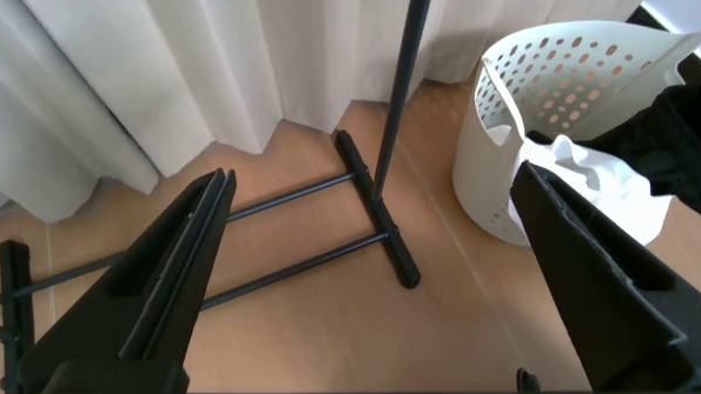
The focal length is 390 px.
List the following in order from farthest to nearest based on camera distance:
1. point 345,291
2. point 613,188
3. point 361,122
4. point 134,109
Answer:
point 361,122 > point 345,291 > point 134,109 > point 613,188

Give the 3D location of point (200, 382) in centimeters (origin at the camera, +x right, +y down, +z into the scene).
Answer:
(-28.0, 35.0, 72.1)

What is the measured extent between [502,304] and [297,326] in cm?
43.3

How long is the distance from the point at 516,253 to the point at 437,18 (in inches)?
22.35

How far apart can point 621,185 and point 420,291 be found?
42.5cm

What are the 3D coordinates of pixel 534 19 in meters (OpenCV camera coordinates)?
(0.482, -0.466, 1.013)

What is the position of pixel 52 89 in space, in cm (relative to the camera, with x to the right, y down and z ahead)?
(-46.5, -16.7, 59.3)

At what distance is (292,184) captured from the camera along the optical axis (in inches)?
36.85

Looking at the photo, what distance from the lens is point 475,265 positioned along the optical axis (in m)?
0.863

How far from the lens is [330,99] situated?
91.6cm

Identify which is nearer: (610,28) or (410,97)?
(610,28)

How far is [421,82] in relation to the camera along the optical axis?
1105 millimetres

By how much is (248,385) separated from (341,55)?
2.296 ft

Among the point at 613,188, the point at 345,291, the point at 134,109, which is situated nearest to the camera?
the point at 613,188

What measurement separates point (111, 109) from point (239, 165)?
0.330 m

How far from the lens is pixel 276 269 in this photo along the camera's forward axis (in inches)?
32.88

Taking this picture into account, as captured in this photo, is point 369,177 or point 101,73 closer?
point 101,73

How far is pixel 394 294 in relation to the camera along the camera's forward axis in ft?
2.700

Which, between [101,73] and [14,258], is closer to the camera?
[101,73]

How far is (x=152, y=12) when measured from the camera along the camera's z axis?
2.006 feet

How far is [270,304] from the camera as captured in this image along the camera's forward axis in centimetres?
80.1

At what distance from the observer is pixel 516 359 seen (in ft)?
2.541

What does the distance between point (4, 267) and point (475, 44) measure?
3.872ft
